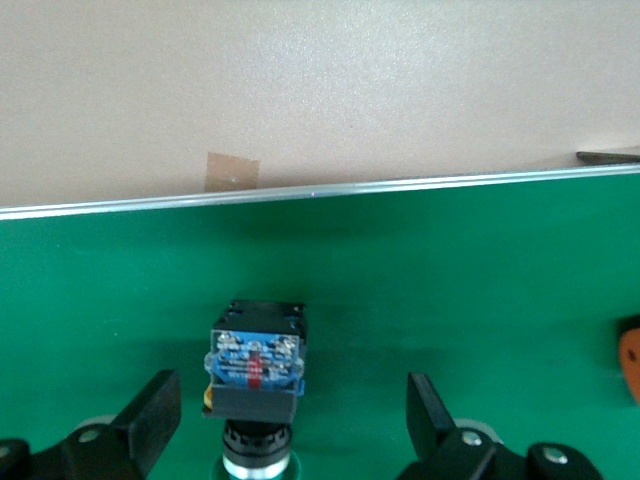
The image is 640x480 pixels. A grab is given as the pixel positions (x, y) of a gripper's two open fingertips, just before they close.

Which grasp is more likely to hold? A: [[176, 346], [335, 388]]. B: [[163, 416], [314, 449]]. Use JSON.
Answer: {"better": "A", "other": "misses"}

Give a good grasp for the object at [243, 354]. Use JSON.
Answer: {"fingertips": [[190, 344], [333, 353]]}

